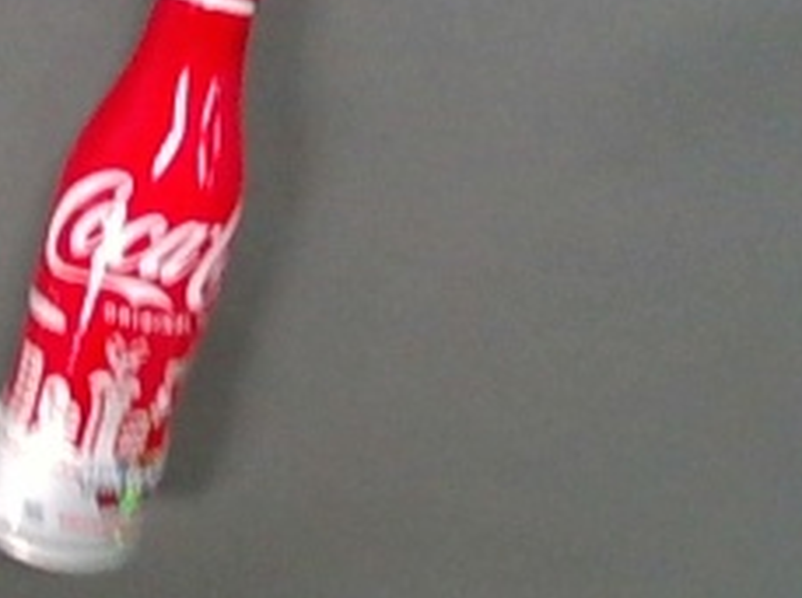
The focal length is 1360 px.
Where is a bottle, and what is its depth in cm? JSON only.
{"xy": [117, 253], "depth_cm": 35.7}
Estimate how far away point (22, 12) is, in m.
0.396
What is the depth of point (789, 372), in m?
0.433
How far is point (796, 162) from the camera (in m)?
0.416
